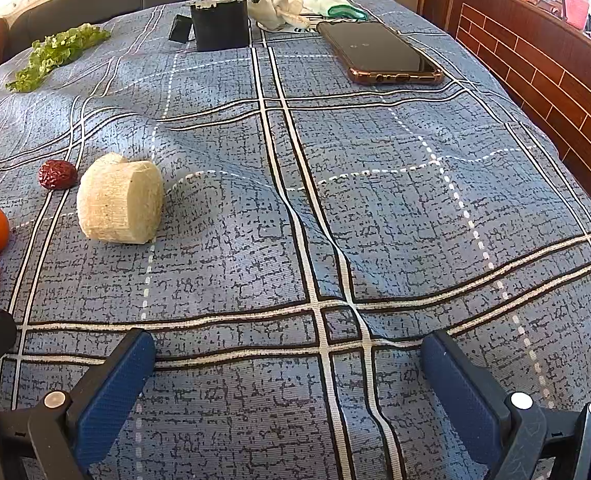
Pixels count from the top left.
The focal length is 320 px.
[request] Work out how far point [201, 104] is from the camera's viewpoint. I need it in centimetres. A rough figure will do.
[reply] 20 centimetres
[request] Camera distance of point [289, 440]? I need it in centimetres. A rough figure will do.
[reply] 8 centimetres
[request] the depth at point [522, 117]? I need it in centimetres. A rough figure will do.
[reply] 18 centimetres
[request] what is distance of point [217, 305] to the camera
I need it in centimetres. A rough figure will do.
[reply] 12 centimetres
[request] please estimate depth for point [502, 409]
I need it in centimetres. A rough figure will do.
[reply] 6 centimetres
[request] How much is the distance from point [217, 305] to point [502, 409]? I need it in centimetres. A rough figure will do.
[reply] 10 centimetres
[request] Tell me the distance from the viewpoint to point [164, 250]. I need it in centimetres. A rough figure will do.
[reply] 13 centimetres
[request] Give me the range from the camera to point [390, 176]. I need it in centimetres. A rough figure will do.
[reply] 15 centimetres
